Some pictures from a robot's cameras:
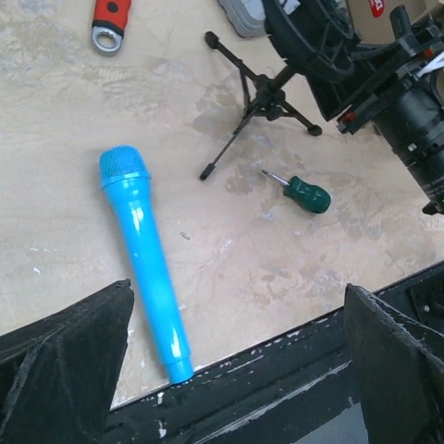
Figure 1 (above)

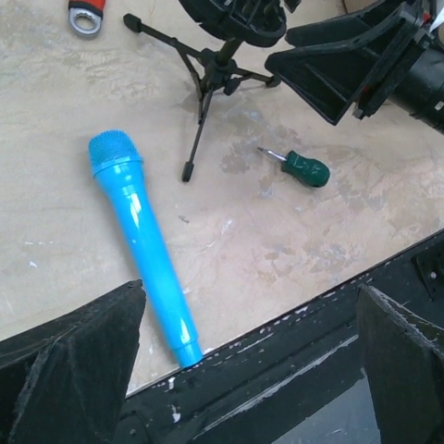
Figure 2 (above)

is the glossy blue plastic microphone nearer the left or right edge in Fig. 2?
left
